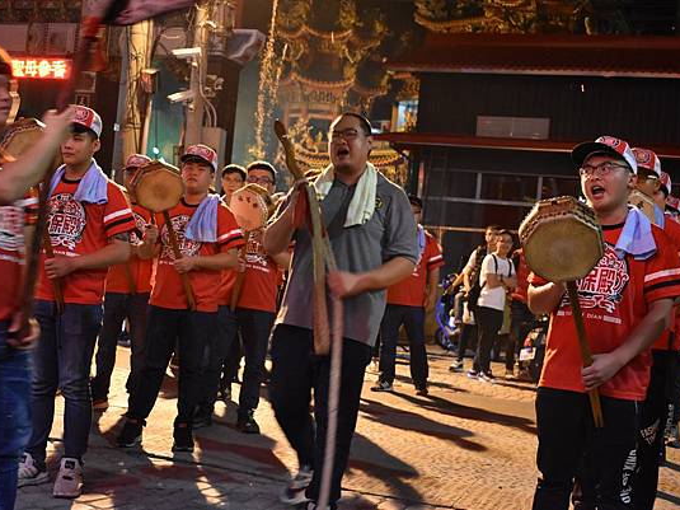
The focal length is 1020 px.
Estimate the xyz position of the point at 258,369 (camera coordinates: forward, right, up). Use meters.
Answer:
(8.62, -0.68, -0.96)

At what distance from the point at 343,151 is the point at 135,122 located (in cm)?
2069

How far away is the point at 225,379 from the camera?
10169 mm

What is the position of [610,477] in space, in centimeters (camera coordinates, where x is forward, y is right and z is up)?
(449, 119, -98)

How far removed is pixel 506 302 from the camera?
51.4 feet

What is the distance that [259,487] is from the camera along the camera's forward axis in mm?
6389

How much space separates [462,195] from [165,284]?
55.2 feet

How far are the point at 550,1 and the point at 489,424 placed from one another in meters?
18.6

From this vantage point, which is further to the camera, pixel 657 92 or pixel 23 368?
pixel 657 92

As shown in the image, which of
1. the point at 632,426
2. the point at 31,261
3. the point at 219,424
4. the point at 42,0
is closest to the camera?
the point at 31,261

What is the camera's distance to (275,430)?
8541 mm

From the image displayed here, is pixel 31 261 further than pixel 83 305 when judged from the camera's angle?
No

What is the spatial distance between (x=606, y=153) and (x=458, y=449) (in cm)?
436

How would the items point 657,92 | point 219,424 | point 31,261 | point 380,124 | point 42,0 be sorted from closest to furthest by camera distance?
1. point 31,261
2. point 219,424
3. point 657,92
4. point 42,0
5. point 380,124

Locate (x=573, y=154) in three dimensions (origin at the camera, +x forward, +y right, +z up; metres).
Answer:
(4.97, 1.14, 0.49)

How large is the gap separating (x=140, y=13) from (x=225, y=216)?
13.2 ft

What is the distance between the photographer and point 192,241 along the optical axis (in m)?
7.49

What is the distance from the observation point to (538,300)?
4.84m

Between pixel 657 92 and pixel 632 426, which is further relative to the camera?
pixel 657 92

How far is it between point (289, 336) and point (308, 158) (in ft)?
110

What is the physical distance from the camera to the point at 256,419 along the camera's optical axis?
9.06 m

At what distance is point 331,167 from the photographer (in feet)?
18.6

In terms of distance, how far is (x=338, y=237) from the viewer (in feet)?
17.8
